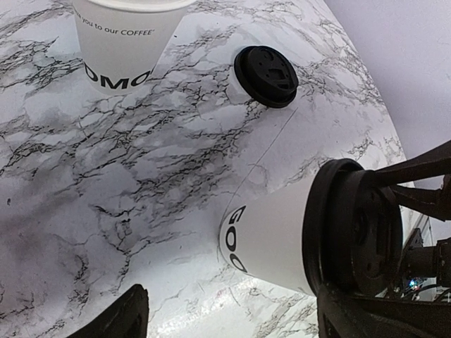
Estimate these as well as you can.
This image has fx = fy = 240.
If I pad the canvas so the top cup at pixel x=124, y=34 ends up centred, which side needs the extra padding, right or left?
left

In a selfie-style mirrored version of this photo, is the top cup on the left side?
no

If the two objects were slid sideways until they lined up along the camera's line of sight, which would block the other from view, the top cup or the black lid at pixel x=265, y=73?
the top cup

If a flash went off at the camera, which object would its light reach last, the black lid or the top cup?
the black lid

